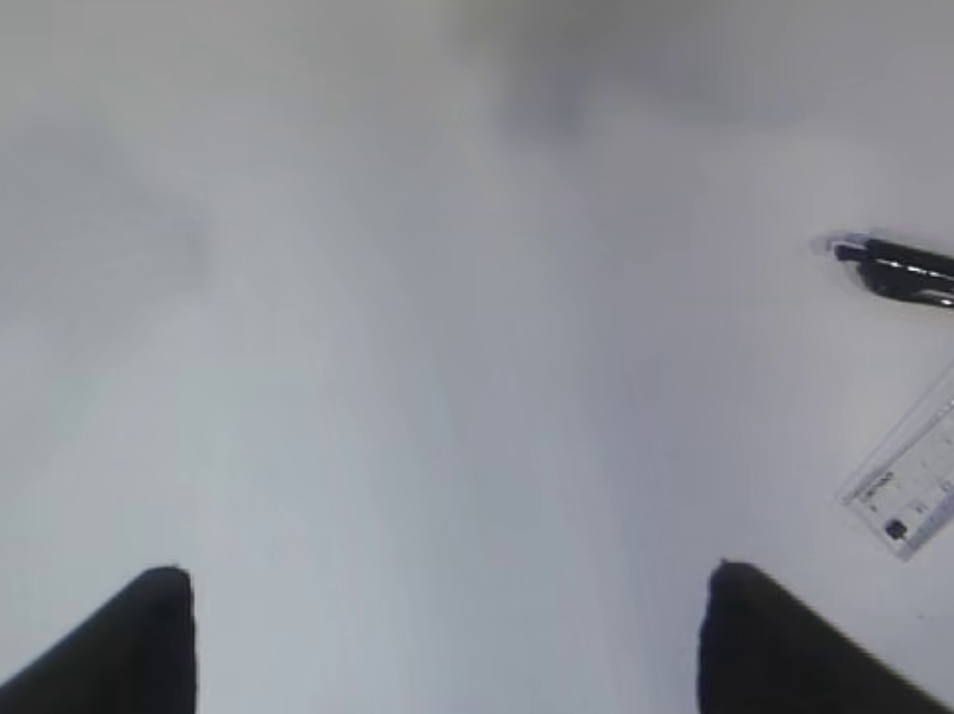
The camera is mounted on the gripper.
Is the pen seen at x=929, y=277 still farther away than 10 centimetres along the line the tool tip is pointing?
Yes
left or right to line up w/ the pen seen at x=929, y=277?
The pen seen at x=929, y=277 lies to the gripper's right.
